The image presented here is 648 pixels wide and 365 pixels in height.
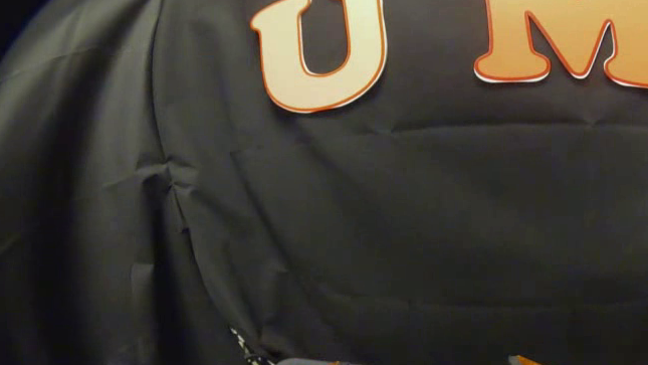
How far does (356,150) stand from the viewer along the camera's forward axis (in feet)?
1.851

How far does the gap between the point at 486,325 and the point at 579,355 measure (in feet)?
0.724

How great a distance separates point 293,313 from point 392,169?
1.614ft

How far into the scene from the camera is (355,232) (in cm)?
60.5

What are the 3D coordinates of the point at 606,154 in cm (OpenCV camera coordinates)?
(39.6, -6.9, 34.9)

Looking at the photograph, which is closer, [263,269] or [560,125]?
[560,125]

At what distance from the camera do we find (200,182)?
716 millimetres

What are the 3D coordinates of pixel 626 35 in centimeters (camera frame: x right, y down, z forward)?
(40.4, -29.5, 29.1)

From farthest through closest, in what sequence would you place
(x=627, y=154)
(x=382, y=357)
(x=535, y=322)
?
(x=382, y=357), (x=535, y=322), (x=627, y=154)

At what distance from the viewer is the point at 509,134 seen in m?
0.425

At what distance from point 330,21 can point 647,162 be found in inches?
23.43

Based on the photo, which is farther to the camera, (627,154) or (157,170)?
(157,170)

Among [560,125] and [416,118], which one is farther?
[416,118]

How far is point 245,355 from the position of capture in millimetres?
812

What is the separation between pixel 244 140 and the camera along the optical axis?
2.293ft

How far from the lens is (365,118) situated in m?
0.543

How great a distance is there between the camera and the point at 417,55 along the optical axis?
47.4cm

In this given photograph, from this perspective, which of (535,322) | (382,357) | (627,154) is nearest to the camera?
(627,154)

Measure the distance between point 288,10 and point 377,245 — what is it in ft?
1.854

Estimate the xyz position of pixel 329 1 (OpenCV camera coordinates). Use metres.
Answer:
(-0.026, -0.391, 0.536)

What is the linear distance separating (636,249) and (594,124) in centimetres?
25.0

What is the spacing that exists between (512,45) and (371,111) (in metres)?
0.255

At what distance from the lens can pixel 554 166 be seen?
39.7cm
